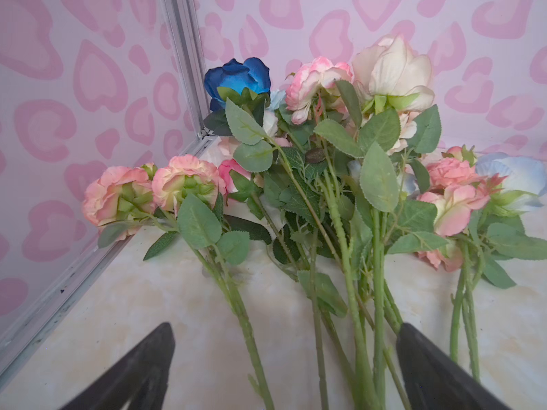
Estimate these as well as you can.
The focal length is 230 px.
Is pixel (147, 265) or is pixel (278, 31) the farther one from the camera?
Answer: Pixel (278, 31) is more distant.
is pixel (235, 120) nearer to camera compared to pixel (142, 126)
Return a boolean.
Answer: true
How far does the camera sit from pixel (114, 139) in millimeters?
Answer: Its depth is about 322 millimeters.
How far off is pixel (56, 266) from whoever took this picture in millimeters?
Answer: Depth: 274 millimeters.
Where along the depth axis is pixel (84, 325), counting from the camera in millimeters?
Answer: Estimated at 198 millimeters.
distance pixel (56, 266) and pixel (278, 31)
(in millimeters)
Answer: About 428 millimeters.
